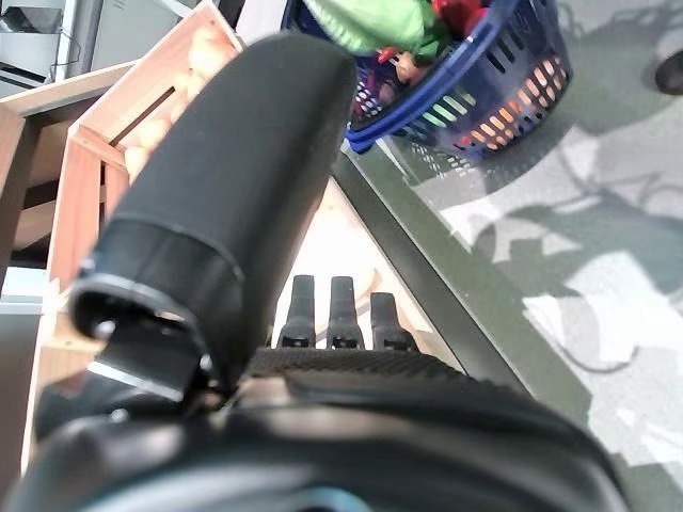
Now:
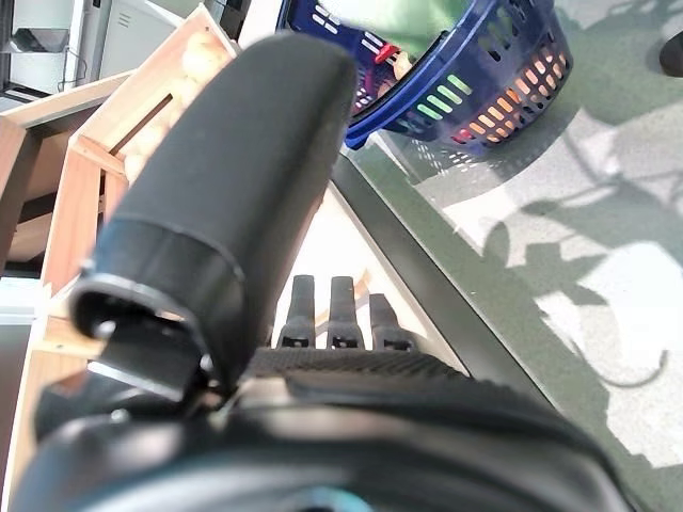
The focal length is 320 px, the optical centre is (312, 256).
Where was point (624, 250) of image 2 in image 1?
[609, 258]
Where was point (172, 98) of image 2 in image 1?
[175, 91]
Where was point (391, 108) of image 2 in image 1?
[398, 116]
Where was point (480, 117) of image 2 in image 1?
[482, 126]
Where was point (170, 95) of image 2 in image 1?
[172, 88]
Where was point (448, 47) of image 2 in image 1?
[458, 61]
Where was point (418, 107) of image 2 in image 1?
[424, 115]
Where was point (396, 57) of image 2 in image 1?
[399, 57]
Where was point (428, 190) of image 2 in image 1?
[426, 192]
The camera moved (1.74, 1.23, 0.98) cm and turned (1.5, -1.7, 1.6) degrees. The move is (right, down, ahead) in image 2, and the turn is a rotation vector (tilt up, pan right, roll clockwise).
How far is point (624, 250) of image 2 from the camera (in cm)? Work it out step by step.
Same point in image 1: (609, 258)
Lens distortion: small
Without the rotation = (609, 258) rotated by (-1.5, 1.7, -1.6) degrees = (627, 258)
Parallax in y = 258 − 250 = 8 px, too small to triangulate
Depth by eye ≈ 44.7 cm
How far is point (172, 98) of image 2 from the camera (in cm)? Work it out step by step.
Same point in image 1: (175, 91)
Lens distortion: small
Without the rotation = (175, 91) rotated by (-1.5, 1.7, -1.6) degrees = (183, 107)
Parallax in x = 183 − 172 = 11 px
Pixels from centre = 183 − 312 = -129 px
Depth = (focal length × move right − pixels from centre × move ahead) / parallax = (320 × 1.74 − (-129) × 0.98) / 11 = (556.8 − (-126.42)) / 11 = 683.22 / 11 = 62.1 cm
